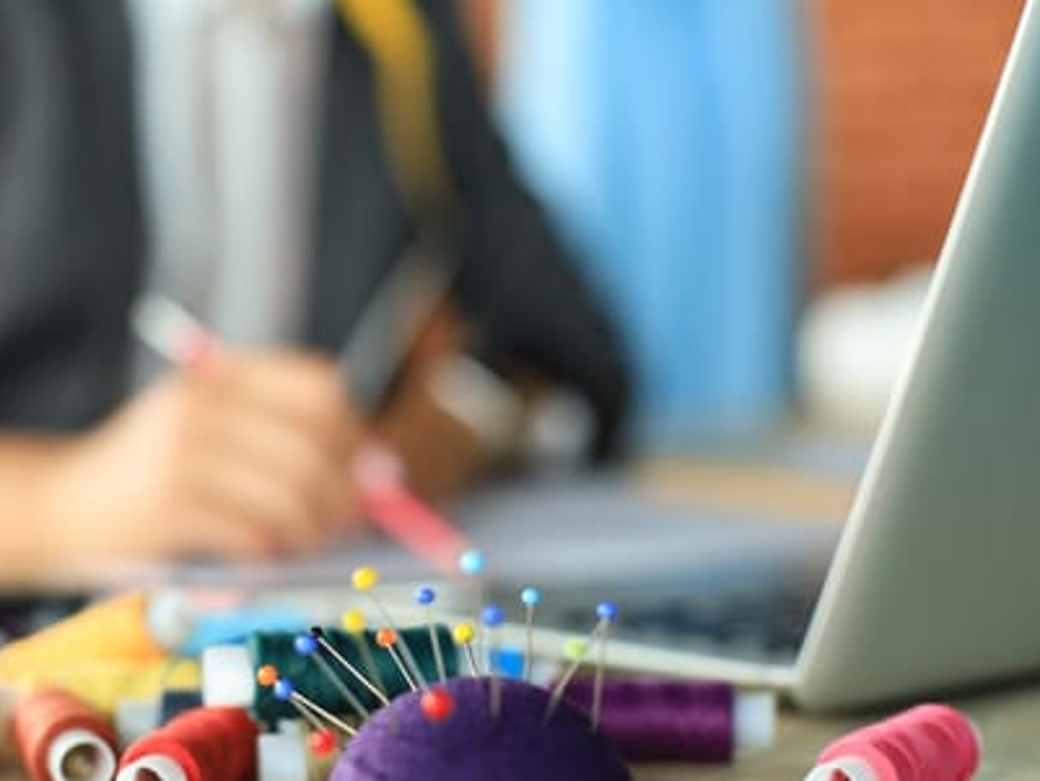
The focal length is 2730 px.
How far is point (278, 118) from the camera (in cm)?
135.7
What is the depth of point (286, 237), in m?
1.38
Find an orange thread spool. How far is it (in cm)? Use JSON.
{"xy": [188, 766], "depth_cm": 56.3}
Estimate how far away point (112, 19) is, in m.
1.28
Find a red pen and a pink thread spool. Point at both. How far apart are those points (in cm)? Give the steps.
Red pen: at (369, 465), depth: about 114.0 cm
Pink thread spool: at (890, 769), depth: about 55.1 cm
Difference in the image plane: about 12.0 cm
Depth difference = 114.0 - 55.1 = 58.9 cm
Straight-line distance = sqrt(difference in the image plane^2 + depth difference^2) = sqrt(12.0^2 + 58.9^2) = 60.1 cm
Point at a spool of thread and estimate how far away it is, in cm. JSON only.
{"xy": [309, 675], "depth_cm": 58.3}
